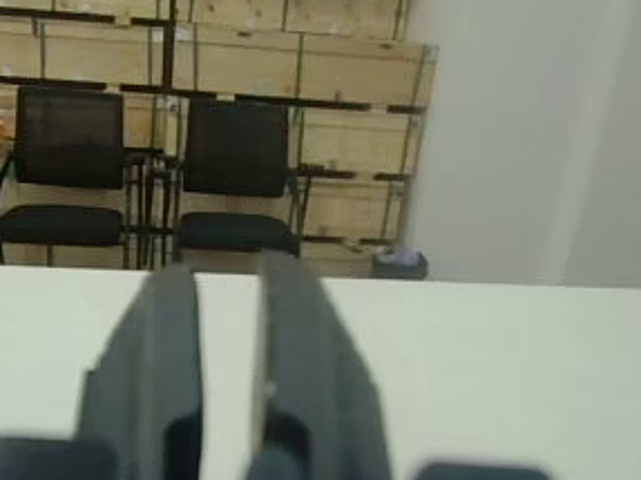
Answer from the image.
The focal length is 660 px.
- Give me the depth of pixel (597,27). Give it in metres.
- 2.8m
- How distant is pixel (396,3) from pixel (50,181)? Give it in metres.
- 1.5m
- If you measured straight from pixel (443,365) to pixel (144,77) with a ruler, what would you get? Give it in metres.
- 2.3m
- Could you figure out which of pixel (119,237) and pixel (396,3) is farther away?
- Pixel (396,3)
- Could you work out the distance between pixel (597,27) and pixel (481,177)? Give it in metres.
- 0.7m
